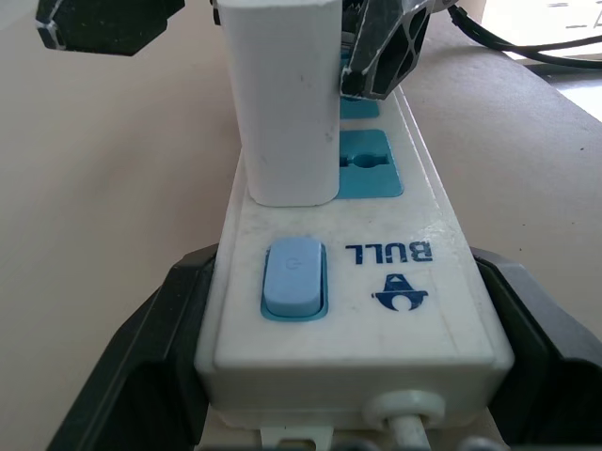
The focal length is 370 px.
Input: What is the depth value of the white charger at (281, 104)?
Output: Around 3.0 inches.
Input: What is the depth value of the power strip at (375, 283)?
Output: Around 2.9 inches.
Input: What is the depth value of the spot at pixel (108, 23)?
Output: Around 3.5 inches.
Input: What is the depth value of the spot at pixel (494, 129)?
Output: Around 7.1 inches.
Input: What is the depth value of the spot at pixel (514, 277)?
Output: Around 2.9 inches.
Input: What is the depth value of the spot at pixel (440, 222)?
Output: Around 3.3 inches.
